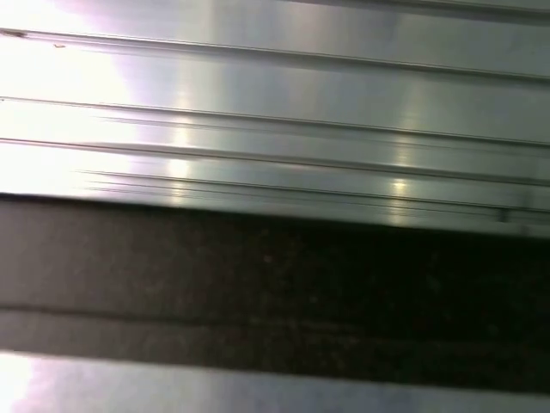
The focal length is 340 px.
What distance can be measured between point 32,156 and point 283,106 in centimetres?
17.1

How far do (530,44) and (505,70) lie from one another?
0.77 inches

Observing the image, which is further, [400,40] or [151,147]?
[151,147]

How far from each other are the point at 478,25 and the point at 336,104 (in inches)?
3.68

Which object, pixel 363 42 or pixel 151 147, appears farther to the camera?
pixel 151 147

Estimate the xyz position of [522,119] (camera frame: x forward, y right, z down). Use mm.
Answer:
(210, 154, -57)

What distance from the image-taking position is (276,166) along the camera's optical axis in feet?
0.753

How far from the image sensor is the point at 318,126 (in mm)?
214

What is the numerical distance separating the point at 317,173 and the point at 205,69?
9.7 centimetres

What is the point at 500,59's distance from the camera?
0.657 ft

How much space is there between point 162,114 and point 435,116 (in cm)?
17.0

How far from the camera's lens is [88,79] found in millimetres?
204

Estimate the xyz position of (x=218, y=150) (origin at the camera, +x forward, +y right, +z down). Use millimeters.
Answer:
(224, -37, -40)

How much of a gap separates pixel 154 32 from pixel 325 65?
0.103m

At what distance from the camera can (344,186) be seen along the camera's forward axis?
23.3 centimetres

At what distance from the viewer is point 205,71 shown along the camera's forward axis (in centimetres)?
20.5

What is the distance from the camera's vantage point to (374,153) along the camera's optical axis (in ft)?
0.736

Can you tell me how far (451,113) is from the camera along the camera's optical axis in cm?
21.0

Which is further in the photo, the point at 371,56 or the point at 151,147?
the point at 151,147

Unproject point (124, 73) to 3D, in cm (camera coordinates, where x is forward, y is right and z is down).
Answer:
(20.4, -9.1, -8.3)

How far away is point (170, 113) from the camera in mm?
212
